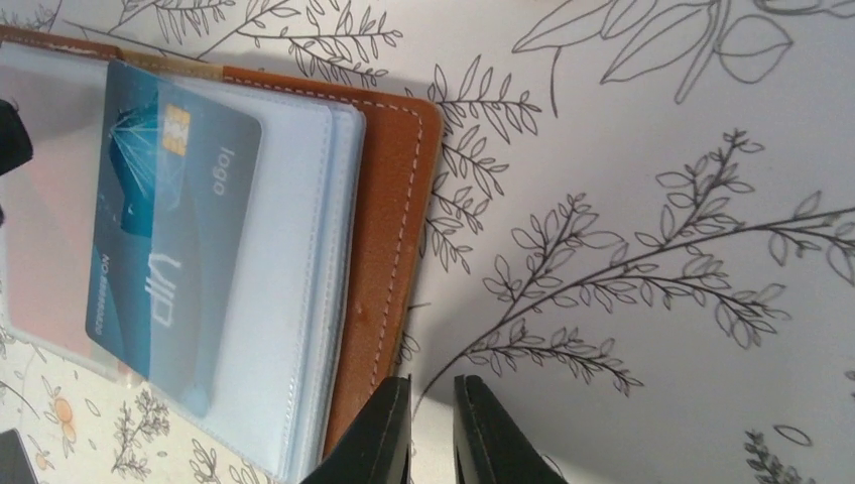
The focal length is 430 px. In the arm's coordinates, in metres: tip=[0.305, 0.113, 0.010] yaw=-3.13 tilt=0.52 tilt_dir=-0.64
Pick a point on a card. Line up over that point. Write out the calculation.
Card: at (179, 141)
Spot straight below the gripper: (445, 392)
Error right in the image ≈ -0.065 m
Error up in the image ≈ 0.059 m
Image right, in the arm's axes = (cos(yaw), sin(yaw)) = (cos(-3.13), sin(-3.13)) = (-1.000, -0.012)
Image up, in the arm's axes = (-sin(yaw), cos(yaw)) = (0.012, -1.000)
Move = error right × image right + error up × image up = -0.065 × (-1.000, -0.012) + 0.059 × (0.012, -1.000) = (0.066, -0.058) m
New position = tip + move = (0.305, 0.113) + (0.066, -0.058) = (0.371, 0.055) m
Distance to move = √(0.066² + (-0.058)²) = 0.088 m
Lined up to begin with (within 0.02 m)? 0.088 ≥ 0.02, so no
